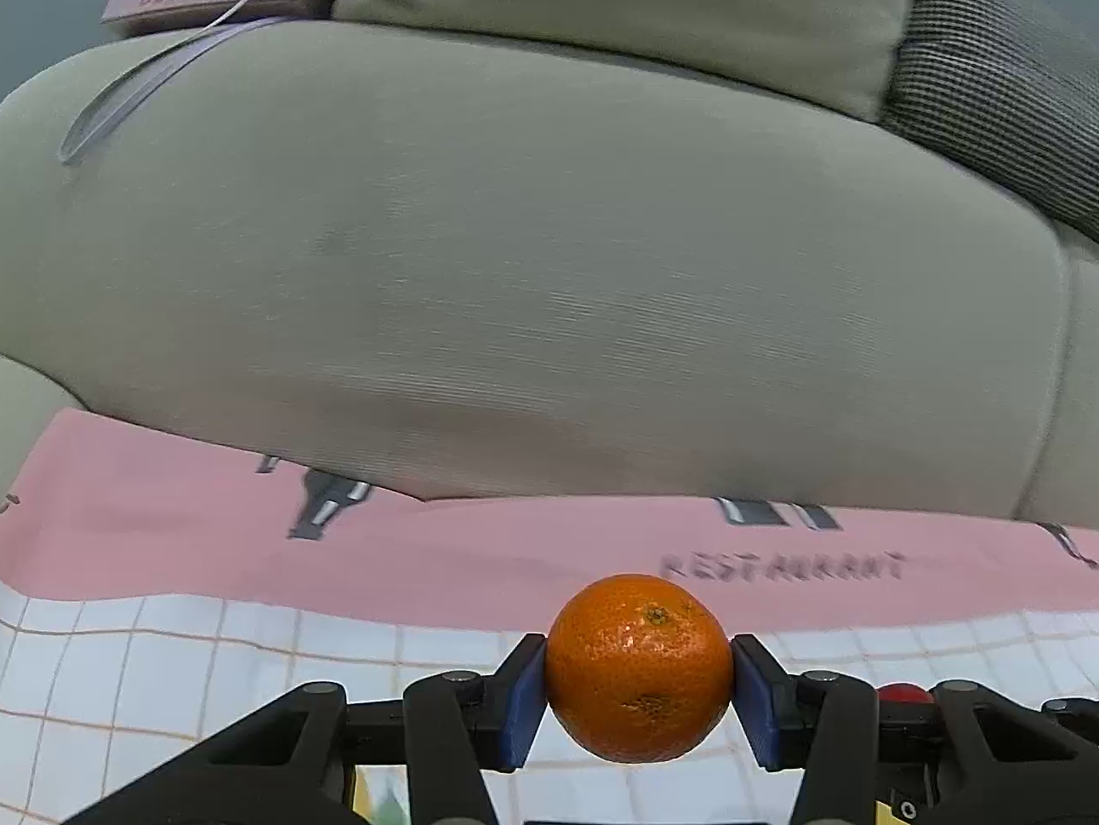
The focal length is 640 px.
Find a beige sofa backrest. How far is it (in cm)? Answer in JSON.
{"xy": [399, 258], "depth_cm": 32.3}
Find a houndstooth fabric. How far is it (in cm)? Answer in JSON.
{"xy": [994, 85], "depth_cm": 37.7}
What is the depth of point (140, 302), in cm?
28.9
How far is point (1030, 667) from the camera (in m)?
0.350
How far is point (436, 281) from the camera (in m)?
0.333
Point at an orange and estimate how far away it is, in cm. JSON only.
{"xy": [635, 658], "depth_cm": 12.6}
